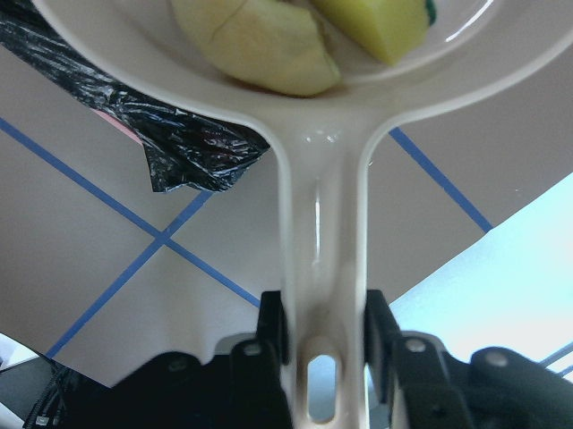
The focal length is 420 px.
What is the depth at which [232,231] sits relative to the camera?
1.385 feet

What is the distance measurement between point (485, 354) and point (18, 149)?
410 millimetres

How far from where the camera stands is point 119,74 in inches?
5.64

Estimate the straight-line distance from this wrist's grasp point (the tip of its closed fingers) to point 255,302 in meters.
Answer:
0.320

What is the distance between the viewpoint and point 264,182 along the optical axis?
1.304 feet

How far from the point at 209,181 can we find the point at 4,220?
0.857 feet

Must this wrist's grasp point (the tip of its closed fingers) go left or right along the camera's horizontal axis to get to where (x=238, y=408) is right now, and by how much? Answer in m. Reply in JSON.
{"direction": "left", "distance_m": 0.022}

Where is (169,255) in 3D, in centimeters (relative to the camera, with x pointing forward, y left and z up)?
(43.5, 12.9, -4.3)

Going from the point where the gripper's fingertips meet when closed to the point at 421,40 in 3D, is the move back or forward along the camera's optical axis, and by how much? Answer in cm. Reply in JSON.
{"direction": "forward", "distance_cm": 2.6}

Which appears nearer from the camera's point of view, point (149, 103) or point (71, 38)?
point (71, 38)

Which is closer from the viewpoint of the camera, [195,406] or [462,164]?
[195,406]

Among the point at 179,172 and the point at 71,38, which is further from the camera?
the point at 179,172

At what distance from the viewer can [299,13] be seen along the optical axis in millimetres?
178

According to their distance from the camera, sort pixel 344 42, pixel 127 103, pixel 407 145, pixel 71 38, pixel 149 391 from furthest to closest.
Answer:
pixel 407 145 > pixel 127 103 > pixel 344 42 > pixel 71 38 > pixel 149 391

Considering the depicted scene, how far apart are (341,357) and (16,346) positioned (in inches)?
24.01

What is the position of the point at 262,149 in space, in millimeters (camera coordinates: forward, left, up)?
(274, 20, 42)

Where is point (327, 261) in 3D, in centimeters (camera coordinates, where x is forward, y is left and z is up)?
(14.6, -1.2, -1.7)

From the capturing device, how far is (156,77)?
152 mm

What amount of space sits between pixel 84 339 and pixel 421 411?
502mm

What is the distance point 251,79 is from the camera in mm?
180

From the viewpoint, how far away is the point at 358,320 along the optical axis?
14.3 centimetres

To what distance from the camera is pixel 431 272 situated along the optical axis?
0.454 m

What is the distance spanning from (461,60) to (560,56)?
24.3 cm

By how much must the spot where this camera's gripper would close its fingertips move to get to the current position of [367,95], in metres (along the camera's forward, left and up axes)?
(0.012, -0.019, 0.087)

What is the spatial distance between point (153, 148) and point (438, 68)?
0.180 m

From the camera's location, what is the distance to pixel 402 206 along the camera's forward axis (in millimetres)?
414

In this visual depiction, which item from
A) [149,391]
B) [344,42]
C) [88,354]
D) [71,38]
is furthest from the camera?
[88,354]
